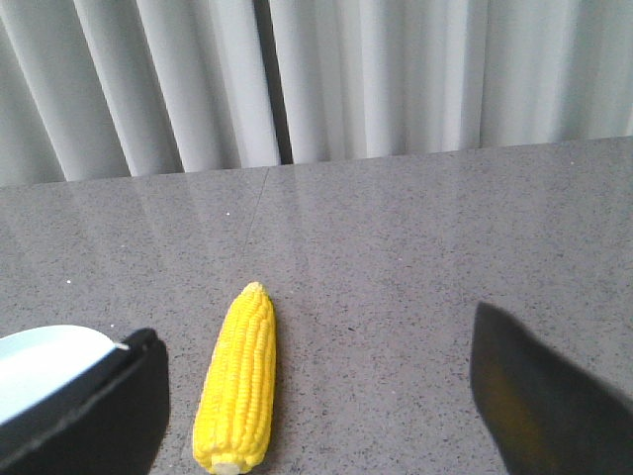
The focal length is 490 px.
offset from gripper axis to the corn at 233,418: left by 0.056 metres, then down by 0.158 metres
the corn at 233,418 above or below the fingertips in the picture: below
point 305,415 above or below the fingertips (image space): below
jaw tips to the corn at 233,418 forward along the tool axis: 0.157 metres
